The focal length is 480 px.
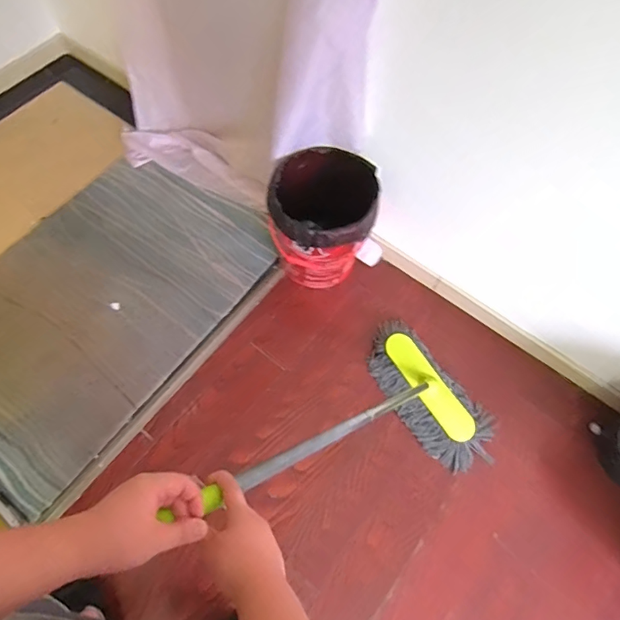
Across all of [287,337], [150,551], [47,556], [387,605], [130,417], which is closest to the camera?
[47,556]

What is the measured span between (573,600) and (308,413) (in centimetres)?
88.9

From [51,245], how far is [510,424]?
1.678 metres

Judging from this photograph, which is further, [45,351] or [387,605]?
[45,351]

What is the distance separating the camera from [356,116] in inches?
51.94

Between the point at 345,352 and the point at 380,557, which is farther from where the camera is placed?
the point at 345,352

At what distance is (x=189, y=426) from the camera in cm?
149.3

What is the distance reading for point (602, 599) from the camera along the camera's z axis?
134.8cm

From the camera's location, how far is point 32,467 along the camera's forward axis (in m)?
1.403

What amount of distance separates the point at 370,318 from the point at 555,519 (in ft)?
2.653

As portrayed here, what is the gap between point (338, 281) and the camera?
168.3 centimetres

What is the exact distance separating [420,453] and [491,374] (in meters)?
0.387

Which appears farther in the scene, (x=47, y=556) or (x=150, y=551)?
(x=150, y=551)

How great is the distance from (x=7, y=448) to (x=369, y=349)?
3.764 ft

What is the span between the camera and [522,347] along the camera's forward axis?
163.5cm

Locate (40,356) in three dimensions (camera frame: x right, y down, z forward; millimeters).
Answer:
(-883, 153, 1566)

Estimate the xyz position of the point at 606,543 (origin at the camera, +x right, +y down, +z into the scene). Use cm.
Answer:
(85.7, 67.3, 140.5)

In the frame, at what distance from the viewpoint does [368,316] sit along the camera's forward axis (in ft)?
5.452

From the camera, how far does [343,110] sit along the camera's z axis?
1294mm

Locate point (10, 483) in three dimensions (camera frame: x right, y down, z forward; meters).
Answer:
(-0.863, 0.498, 1.383)

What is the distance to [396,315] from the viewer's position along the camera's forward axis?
1.668 meters

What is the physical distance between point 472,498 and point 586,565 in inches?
13.90

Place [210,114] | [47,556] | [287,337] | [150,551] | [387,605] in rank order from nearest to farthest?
[47,556] → [150,551] → [387,605] → [287,337] → [210,114]
